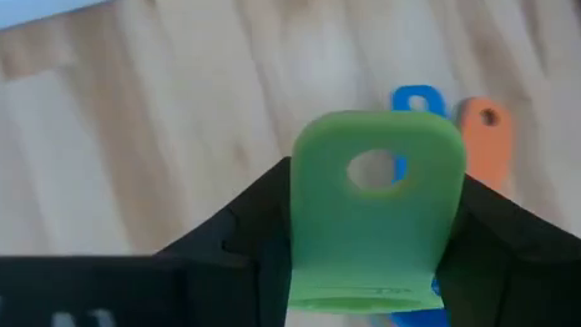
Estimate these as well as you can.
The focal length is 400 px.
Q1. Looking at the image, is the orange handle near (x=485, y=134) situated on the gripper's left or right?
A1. Right

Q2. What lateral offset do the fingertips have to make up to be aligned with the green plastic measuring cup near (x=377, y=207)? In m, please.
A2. Right by 0.002 metres

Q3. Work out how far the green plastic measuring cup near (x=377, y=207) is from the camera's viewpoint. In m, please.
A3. 0.080 metres

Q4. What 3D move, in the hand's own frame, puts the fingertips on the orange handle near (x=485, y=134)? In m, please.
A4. Right by 0.081 metres, down by 0.034 metres, forward by 0.101 metres

